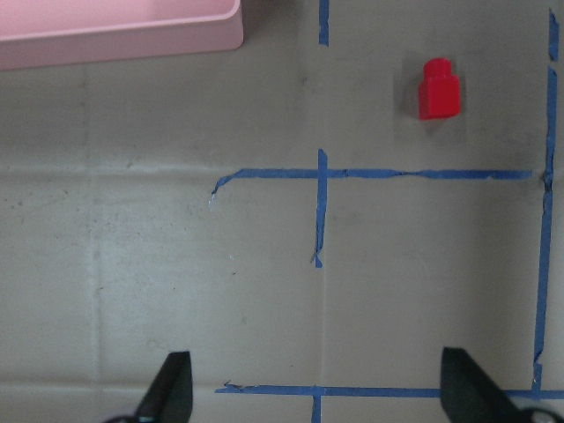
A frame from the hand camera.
**At what distance from the camera does the point at (113, 140) appear in millimetres?**
442 millimetres or so.

**Estimate depth: the point at (102, 97). Measure in millimetres.**
Around 440 millimetres.

**What's the distance from my viewpoint to the point at (514, 332) in millimetres?**
About 445 millimetres from the camera.

